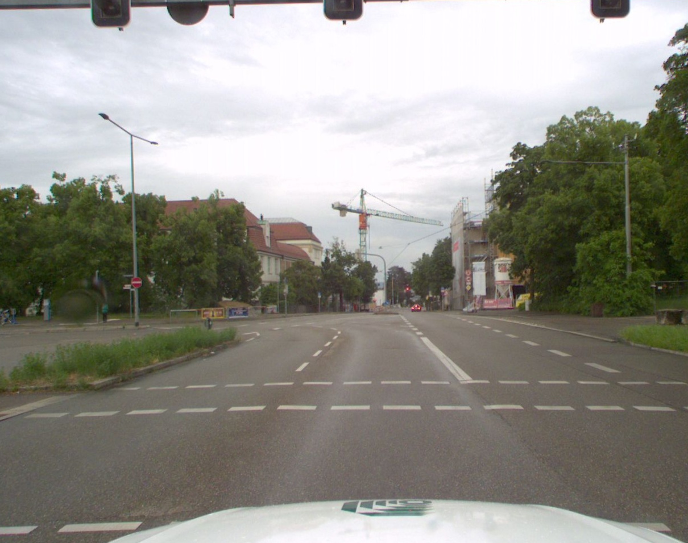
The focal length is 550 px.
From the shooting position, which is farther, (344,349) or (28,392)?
(344,349)

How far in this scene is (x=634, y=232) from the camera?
34.9m

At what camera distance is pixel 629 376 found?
9.96 meters

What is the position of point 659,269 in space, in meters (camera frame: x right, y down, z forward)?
(23.02, -0.12, 38.74)

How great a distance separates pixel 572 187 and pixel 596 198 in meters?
2.82

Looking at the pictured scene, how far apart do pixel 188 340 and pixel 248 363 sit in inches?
132

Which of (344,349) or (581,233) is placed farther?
(581,233)

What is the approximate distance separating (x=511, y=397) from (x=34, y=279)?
6154 centimetres

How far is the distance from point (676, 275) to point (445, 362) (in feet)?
118

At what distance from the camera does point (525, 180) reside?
4692 centimetres

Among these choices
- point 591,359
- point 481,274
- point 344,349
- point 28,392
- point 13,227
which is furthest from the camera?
point 481,274

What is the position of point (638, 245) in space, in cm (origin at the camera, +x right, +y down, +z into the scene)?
(1896, -166, 3423)

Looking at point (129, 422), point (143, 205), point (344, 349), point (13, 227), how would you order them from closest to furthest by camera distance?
point (129, 422)
point (344, 349)
point (13, 227)
point (143, 205)

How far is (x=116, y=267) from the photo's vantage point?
55.0 metres

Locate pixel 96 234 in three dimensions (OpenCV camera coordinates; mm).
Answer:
(-21244, -3036, 49329)

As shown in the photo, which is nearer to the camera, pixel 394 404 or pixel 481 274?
pixel 394 404

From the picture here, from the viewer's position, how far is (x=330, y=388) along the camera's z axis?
906cm

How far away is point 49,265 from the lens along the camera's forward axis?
5786 cm

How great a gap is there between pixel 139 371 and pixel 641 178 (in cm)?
3496

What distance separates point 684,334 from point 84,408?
49.0 ft

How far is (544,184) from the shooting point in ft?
135

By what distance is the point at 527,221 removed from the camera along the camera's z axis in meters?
39.4

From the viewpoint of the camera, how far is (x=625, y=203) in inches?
1381
